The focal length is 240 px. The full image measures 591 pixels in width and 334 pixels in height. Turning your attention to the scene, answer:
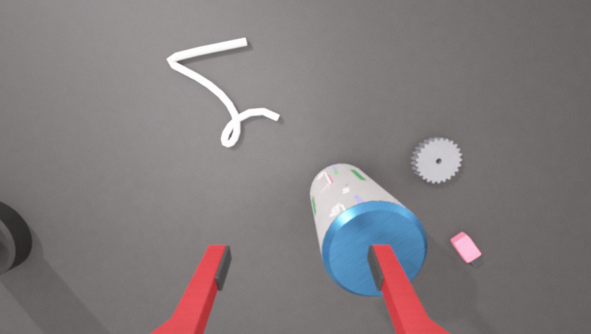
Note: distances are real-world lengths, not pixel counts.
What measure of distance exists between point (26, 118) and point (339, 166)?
32.6 centimetres

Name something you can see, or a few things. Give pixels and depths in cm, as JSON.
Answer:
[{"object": "can", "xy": [361, 225], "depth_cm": 14.0}, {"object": "USB stick", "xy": [467, 249], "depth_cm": 26.9}, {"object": "gear", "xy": [436, 159], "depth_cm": 25.4}]

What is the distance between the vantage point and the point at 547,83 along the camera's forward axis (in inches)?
9.44

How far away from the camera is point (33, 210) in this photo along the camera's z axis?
26.7 centimetres

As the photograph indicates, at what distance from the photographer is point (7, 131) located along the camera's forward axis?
24.9 cm

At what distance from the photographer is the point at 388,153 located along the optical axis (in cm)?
25.5

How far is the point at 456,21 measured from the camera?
0.748 feet

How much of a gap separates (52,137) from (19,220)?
0.350 ft

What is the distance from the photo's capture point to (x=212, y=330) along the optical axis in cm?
30.2

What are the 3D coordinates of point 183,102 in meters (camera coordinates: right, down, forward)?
(-0.115, -0.066, 0.243)

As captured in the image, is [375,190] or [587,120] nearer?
[375,190]

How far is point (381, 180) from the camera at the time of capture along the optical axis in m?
0.261

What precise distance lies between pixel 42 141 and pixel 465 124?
446 millimetres

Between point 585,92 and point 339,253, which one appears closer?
point 339,253

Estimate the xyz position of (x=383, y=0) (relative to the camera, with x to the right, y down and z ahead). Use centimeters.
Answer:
(8.3, -15.7, 22.4)

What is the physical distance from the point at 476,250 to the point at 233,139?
0.977ft

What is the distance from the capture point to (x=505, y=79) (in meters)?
0.239
